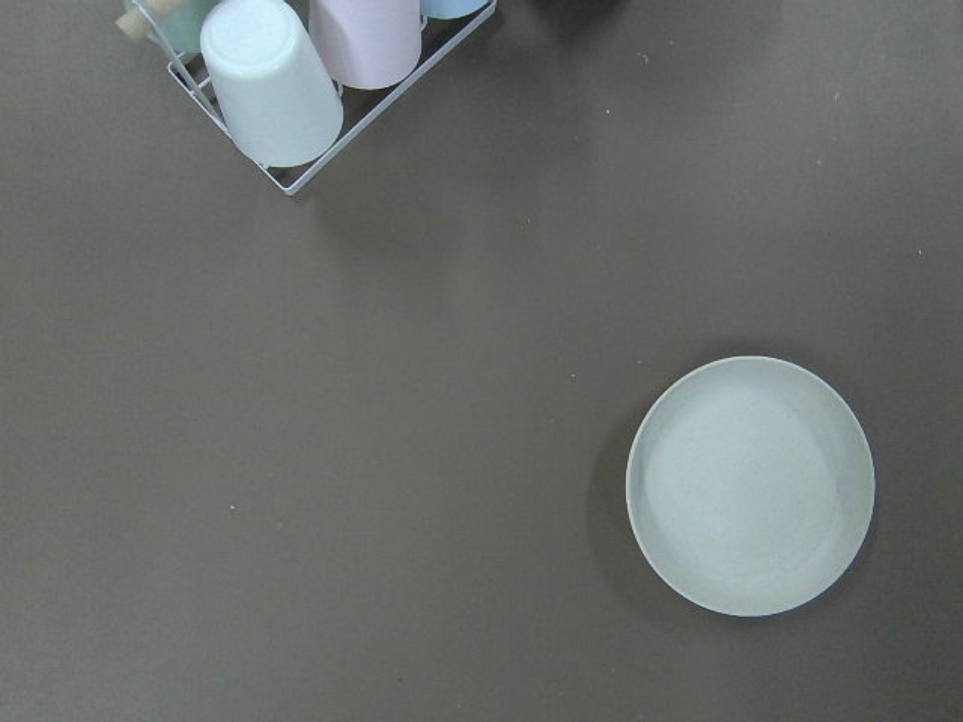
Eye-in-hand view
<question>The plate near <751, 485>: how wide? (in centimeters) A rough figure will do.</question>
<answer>20</answer>
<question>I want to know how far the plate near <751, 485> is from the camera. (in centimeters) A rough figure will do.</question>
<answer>56</answer>
